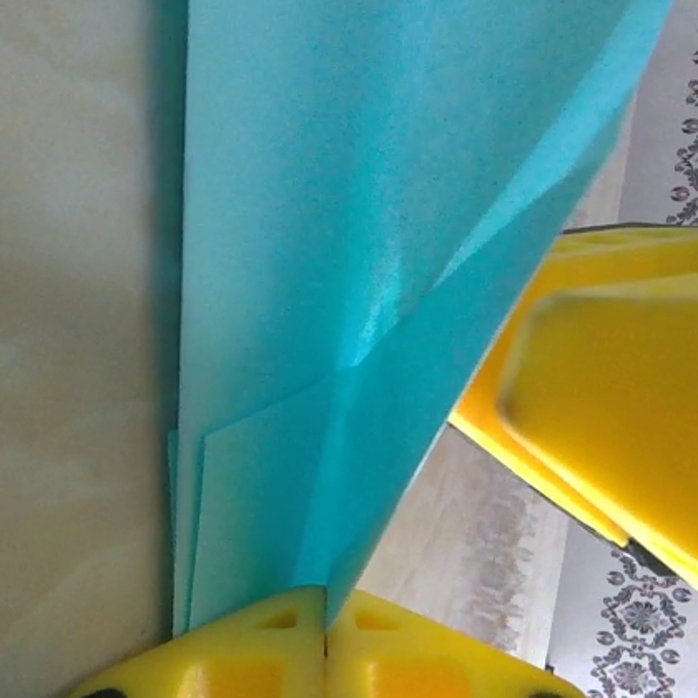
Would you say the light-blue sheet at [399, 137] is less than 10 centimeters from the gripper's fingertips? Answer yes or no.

yes

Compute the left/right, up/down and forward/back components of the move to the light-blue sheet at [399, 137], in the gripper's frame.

right 0.8 centimeters; up 6.4 centimeters; forward 0.9 centimeters

